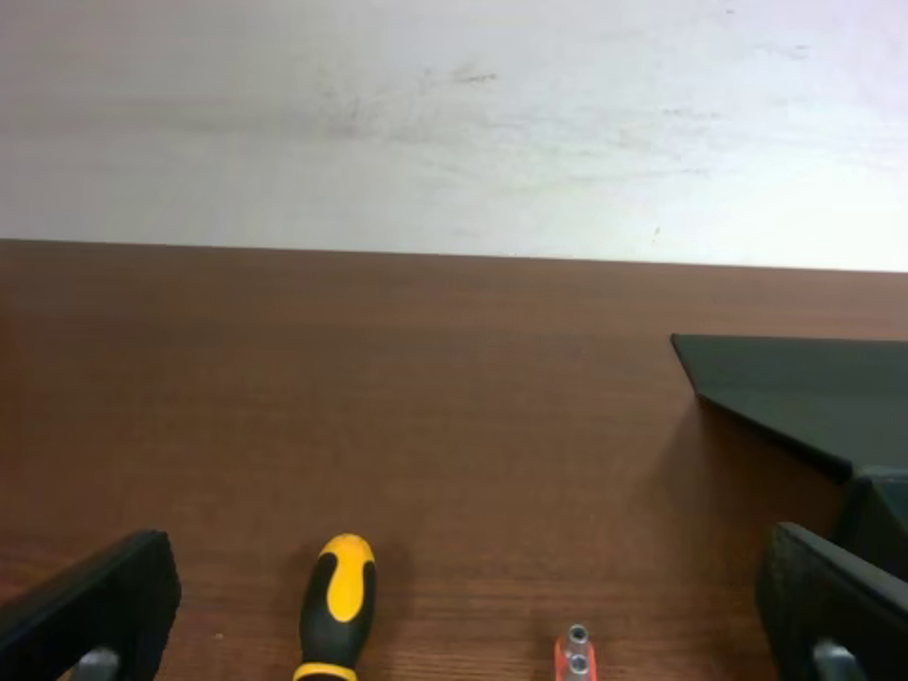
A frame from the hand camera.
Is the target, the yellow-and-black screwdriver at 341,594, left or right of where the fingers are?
left
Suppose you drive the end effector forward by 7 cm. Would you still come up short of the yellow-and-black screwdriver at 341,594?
Yes
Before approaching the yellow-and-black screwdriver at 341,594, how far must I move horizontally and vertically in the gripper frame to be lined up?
Left by 5.2 cm and down by 13.0 cm
